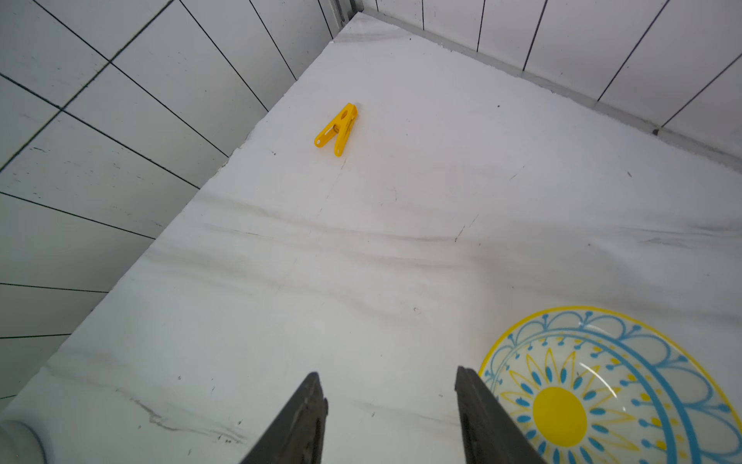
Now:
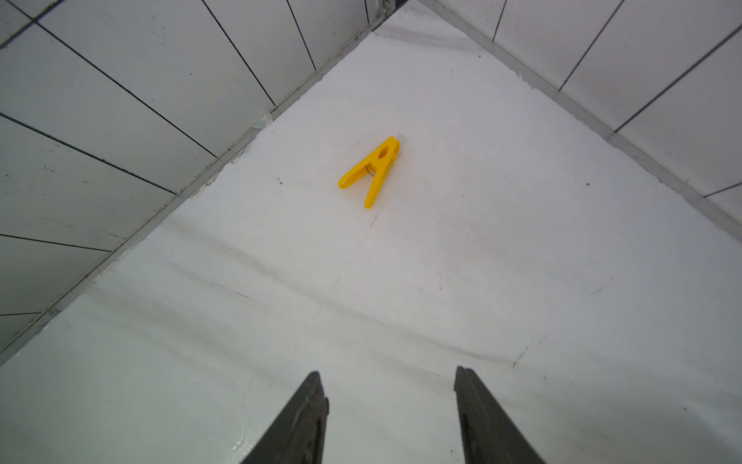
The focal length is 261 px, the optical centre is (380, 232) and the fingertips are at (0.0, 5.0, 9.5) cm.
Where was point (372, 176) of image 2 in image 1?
[338, 133]
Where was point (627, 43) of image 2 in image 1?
[504, 0]
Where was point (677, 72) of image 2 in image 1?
[541, 9]
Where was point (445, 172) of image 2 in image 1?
[393, 121]
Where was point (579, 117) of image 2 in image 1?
[495, 66]
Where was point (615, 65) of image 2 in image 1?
[504, 19]
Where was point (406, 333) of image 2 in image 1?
[374, 234]
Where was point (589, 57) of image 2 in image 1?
[486, 18]
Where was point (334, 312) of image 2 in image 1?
[320, 231]
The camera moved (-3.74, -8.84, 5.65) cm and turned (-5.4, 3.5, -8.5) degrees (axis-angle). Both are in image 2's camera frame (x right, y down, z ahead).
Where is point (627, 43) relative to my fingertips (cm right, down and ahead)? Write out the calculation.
In image 1: (504, 0)
Lens distortion: small
Without the rotation = (504, 0) rotated by (5.4, -3.5, 8.5) degrees = (531, -17)
Shift in x = 531 - 627 = -96 px
Pixels from centre = 531 - 380 = 151 px
Depth = (focal length · move right - pixels from centre · move ahead) / shift = (261 · (-3.74) - 151 · 5.65) / (-96) = (-976.14 - 853.15) / (-96) = -1829.29 / (-96) = 19.1 cm
Right of the camera ≈ 18.1 cm
Down from the camera ≈ -13.0 cm
Offset = (right, down, depth) - fingertips = (18.1, -13.0, 19.1) - (0.0, 5.0, 9.5) = (18.1, -18.0, 9.6) cm
Is that point where the fingertips would close? no
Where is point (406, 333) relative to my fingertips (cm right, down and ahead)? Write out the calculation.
In image 1: (374, 234)
Lens distortion: small
Without the rotation = (374, 234) rotated by (5.4, -3.5, 8.5) degrees = (360, 207)
Shift in y = 207 - 333 = -126 px
Pixels from centre = 207 - 232 = -25 px
Depth = (focal length · move down - pixels from centre · move ahead) / shift = (261 · (-8.84) - (-25) · 5.65) / (-126) = (-2307.24 - (-141.25)) / (-126) = -2165.99 / (-126) = 17.2 cm
Right of the camera ≈ 1.7 cm
Down from the camera ≈ 6.2 cm
Offset = (right, down, depth) - fingertips = (1.7, 6.2, 17.2) - (0.0, 5.0, 9.5) = (1.7, 1.2, 7.7) cm
Is that point where the fingertips would close? no
